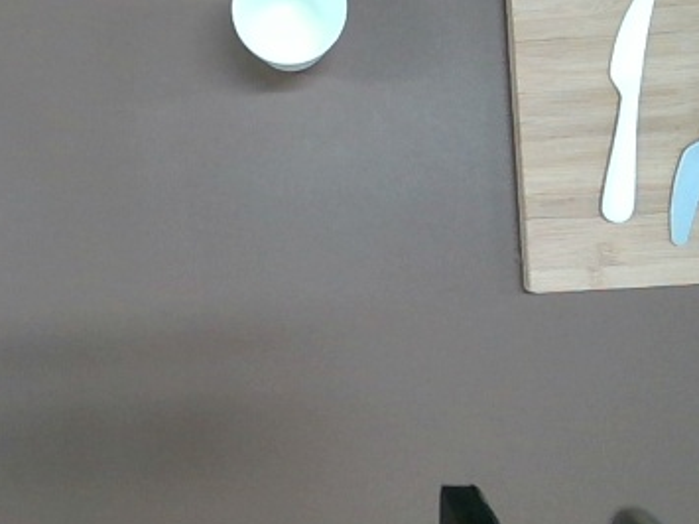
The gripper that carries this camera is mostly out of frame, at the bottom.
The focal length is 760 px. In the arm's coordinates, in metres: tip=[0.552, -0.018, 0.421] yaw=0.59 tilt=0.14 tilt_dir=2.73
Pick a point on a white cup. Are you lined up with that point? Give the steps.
White cup: pixel (288, 6)
Where the gripper would land: (288, 300)
Error right in the image: about 0.004 m
Error up in the image: about 0.218 m
Image right, in the arm's axes = (cos(yaw), sin(yaw)) = (cos(0.59), sin(0.59)) = (0.831, 0.556)
Image up, in the arm's axes = (-sin(yaw), cos(yaw)) = (-0.556, 0.831)
Move = error right * image right + error up * image up = 0.004 * (0.831, 0.556) + 0.218 * (-0.556, 0.831) = (-0.118, 0.183) m
New position = tip + move = (0.552, -0.018) + (-0.118, 0.183) = (0.434, 0.165) m
Length of the move = sqrt((-0.118)^2 + 0.183^2) = 0.218 m
Lined up (within 0.02 m)? 0.218 >= 0.02, so no
